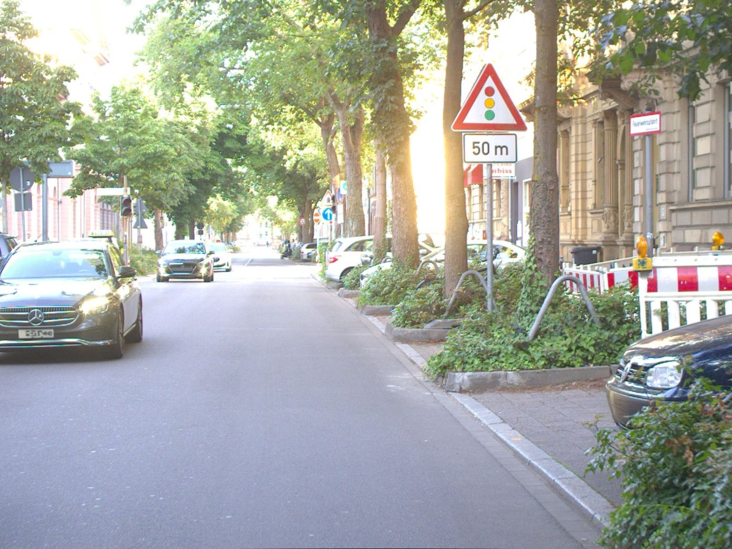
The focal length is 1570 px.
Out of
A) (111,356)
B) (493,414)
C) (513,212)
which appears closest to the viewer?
(493,414)

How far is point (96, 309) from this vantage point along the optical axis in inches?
739

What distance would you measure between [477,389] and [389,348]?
21.1 feet

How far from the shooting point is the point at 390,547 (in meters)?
7.80

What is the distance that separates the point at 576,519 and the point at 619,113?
97.1 ft

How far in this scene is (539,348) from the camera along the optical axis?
15.4 metres

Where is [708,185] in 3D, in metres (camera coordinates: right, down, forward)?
(6.60, -1.69, 30.17)

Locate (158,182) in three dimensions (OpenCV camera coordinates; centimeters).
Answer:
(-884, -388, 6671)

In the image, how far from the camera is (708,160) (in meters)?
30.2

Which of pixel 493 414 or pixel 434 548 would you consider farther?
pixel 493 414

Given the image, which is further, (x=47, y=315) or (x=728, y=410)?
(x=47, y=315)

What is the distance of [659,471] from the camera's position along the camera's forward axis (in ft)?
23.7

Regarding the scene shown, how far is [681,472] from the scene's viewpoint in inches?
275

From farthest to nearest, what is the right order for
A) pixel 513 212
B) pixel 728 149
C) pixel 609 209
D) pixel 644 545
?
pixel 513 212
pixel 609 209
pixel 728 149
pixel 644 545

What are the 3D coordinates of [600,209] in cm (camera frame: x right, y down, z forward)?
(624, -172, 4179)

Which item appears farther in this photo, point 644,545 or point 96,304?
point 96,304

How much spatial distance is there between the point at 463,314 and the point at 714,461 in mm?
16217

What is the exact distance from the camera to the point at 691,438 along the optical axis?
7.02 metres

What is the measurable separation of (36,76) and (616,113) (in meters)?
13.8

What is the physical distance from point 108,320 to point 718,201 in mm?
14681

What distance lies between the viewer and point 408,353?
2060 cm

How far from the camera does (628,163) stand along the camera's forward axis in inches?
1479

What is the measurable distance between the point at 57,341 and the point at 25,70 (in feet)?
60.4
